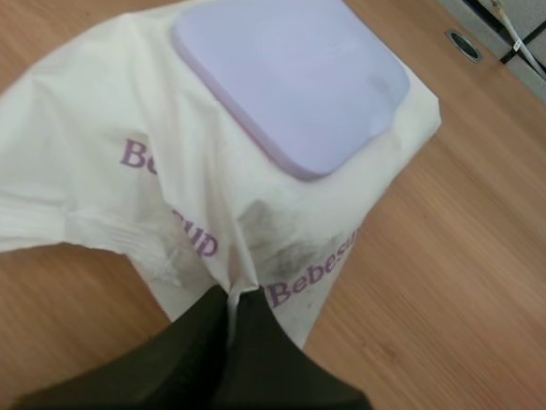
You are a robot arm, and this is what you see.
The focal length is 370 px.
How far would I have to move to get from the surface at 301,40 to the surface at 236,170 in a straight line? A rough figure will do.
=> I get 7cm.
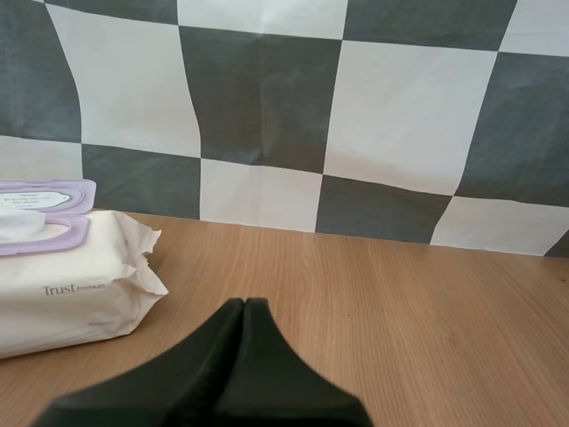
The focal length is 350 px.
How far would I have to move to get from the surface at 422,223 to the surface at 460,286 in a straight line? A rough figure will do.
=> I get 10cm.
